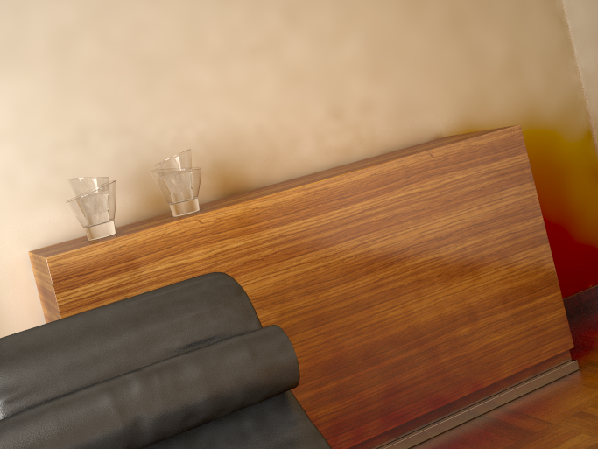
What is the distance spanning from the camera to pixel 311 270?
239 cm

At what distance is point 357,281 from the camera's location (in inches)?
96.9

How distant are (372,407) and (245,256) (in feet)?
2.08

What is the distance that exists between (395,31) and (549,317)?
1215 mm

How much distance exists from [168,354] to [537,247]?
1.64m

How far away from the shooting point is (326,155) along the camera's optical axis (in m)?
2.91

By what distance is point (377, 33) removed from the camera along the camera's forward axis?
3007mm

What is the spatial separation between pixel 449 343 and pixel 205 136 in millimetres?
1079

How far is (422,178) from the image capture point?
257 centimetres

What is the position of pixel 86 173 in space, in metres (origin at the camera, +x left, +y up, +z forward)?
(0.70, 0.17, 2.52)

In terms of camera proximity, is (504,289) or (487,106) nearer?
(504,289)

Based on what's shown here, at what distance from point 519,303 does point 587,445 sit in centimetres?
56

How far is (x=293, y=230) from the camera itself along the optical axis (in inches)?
93.1

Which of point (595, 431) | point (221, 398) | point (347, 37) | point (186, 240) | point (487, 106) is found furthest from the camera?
point (487, 106)

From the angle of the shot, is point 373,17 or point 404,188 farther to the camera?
point 373,17

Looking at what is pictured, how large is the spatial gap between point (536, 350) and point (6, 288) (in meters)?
1.78

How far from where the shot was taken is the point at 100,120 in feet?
8.33

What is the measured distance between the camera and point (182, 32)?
266 cm

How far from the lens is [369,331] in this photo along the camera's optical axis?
248 centimetres

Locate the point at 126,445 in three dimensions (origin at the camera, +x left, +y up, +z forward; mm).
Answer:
(304, -387, 1388)

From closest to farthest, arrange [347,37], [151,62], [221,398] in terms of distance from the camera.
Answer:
[221,398], [151,62], [347,37]

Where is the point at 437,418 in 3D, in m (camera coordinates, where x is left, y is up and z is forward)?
(-0.45, -0.63, 2.62)

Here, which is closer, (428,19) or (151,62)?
(151,62)
